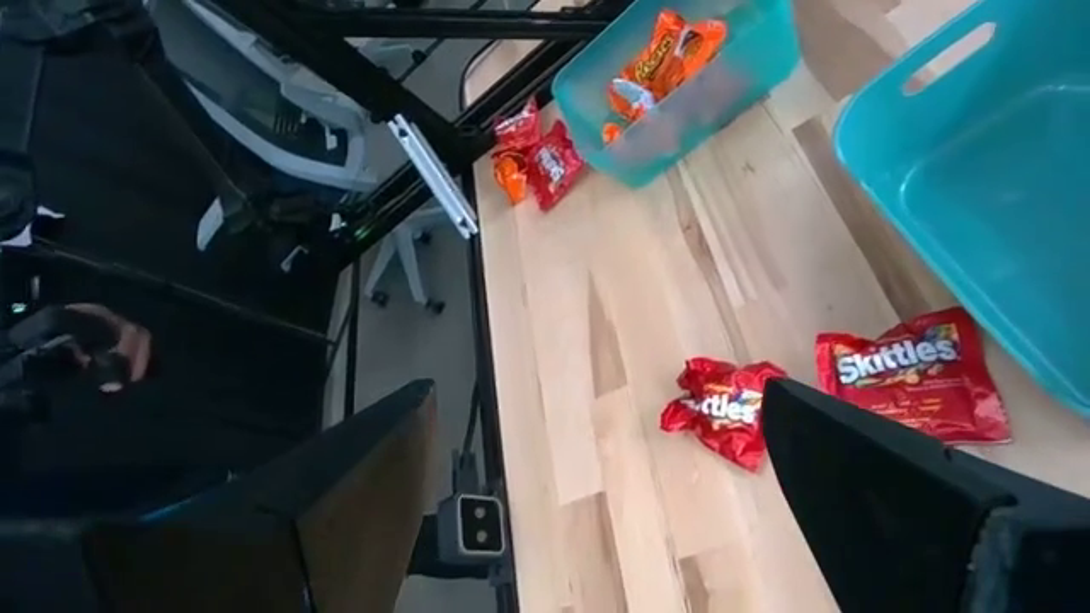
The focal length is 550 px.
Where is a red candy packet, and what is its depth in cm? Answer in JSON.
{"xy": [717, 411], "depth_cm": 34.8}
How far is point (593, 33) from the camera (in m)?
0.550
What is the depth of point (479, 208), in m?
0.629
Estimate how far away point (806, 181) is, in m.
0.386
